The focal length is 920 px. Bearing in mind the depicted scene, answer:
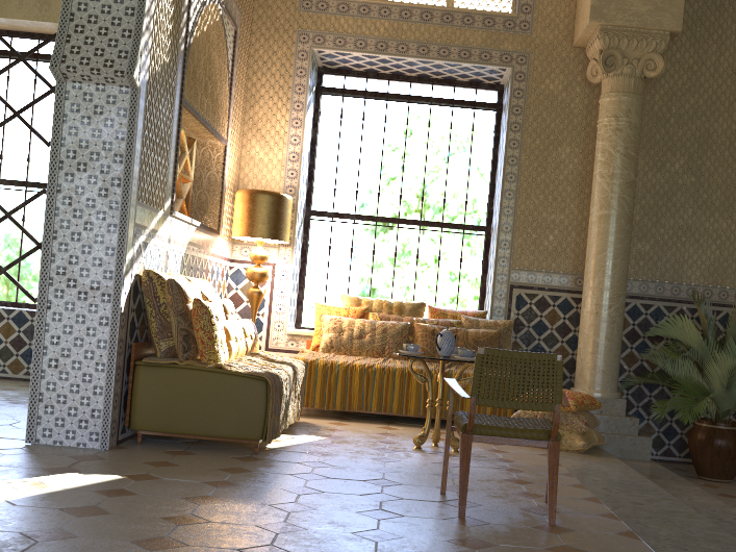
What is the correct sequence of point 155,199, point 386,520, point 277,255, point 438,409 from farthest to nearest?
1. point 277,255
2. point 438,409
3. point 155,199
4. point 386,520

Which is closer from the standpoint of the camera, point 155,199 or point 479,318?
point 155,199

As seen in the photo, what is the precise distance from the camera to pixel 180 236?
32.9 ft

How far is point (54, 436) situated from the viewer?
26.2 feet

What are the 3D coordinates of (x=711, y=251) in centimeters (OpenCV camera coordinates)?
(486, -35, 1280)

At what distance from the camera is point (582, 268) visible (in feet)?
42.2

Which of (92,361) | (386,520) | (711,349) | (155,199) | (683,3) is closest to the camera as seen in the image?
(386,520)

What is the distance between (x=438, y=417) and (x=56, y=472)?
4183 mm

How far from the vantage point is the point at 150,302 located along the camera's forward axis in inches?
340

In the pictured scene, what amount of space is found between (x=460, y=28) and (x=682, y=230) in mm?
4220

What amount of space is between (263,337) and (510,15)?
18.6 feet

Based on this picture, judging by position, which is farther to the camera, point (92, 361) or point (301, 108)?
point (301, 108)

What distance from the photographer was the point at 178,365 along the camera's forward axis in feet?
27.4

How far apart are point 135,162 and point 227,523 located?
373 centimetres

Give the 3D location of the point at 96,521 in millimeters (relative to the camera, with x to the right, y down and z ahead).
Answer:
(-1612, 1459, 5526)

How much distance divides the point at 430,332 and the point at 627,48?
4.50m

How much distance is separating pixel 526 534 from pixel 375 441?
4001 mm

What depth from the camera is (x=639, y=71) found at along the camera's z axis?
1204cm

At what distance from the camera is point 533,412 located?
10522 mm

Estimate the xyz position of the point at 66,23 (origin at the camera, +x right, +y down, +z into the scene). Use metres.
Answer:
(-2.52, -2.11, 8.05)

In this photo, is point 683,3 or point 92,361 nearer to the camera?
point 92,361

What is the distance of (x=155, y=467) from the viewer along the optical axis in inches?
291

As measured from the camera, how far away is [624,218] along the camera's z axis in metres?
12.0
